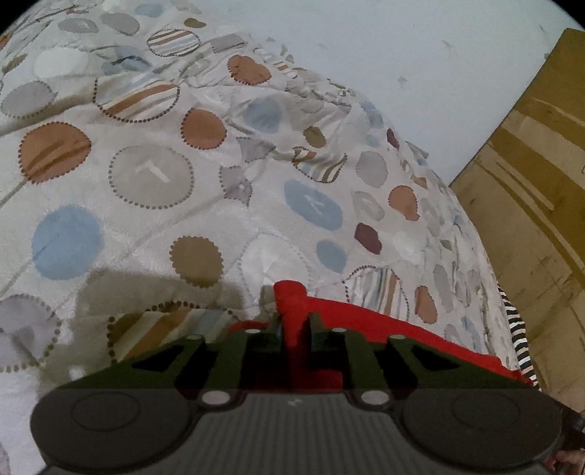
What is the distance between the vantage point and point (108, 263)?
128 mm

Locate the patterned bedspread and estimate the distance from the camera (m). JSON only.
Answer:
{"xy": [154, 175], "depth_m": 0.181}

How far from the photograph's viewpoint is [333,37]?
904 millimetres

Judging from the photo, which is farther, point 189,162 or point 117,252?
point 189,162

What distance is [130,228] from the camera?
0.491ft

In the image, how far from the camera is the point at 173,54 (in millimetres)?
258

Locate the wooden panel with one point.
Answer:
[530, 164]

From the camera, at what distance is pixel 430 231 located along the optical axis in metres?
0.396

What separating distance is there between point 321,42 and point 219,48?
939 millimetres

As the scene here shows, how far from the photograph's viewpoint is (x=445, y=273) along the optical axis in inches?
14.18

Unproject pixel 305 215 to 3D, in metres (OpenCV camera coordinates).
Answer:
(0.010, -0.037, 0.262)

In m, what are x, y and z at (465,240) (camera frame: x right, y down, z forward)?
(0.358, -0.026, 0.491)

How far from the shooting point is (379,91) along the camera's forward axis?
3.492 feet

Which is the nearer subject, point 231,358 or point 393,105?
point 231,358

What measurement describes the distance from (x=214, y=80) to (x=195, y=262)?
23.7 cm

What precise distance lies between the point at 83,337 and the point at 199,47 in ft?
1.213

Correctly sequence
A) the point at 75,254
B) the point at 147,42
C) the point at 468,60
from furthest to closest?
the point at 468,60 > the point at 147,42 > the point at 75,254

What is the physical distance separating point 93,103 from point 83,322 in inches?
7.24

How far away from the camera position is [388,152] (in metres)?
0.420

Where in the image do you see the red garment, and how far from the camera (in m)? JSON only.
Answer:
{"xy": [384, 323], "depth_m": 0.198}
